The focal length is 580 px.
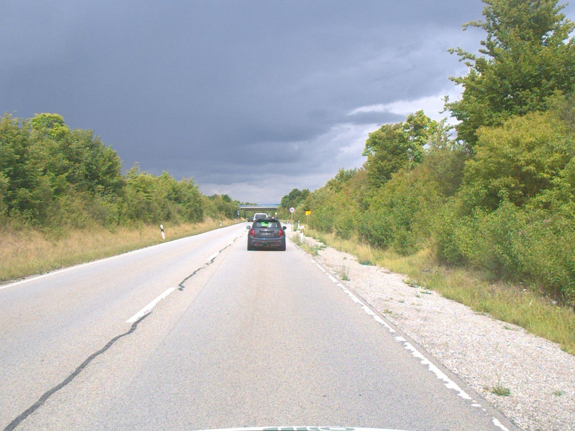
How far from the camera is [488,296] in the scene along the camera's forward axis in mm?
12203

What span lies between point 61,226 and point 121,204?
13.5m

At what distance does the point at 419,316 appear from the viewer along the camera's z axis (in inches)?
371

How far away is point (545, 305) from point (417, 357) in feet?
15.6

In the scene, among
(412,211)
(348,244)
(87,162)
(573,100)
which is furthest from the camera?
(87,162)

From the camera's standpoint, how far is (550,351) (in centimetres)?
768

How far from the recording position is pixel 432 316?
31.1 ft

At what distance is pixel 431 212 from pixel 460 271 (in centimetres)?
614

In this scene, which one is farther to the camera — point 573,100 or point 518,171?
point 573,100

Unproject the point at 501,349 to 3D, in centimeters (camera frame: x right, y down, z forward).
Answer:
(270, 161, 737)

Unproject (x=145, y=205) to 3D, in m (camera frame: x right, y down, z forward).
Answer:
(-12.37, -0.85, 50.13)

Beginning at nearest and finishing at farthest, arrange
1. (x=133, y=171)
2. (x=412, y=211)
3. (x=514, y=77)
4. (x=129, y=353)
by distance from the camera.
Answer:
(x=129, y=353) → (x=514, y=77) → (x=412, y=211) → (x=133, y=171)

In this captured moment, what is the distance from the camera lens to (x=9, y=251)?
71.0ft

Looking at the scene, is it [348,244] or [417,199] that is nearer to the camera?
[417,199]

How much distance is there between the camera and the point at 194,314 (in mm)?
9170

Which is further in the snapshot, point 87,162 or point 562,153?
point 87,162

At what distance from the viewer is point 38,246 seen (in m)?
24.1

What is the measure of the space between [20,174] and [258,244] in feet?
37.3

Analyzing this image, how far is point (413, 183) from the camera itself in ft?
92.1

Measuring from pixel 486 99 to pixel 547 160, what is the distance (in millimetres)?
6627

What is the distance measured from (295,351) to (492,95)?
1893 centimetres

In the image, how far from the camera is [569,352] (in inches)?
304

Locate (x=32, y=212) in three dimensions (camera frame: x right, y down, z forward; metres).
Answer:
(-11.68, -0.11, 26.43)
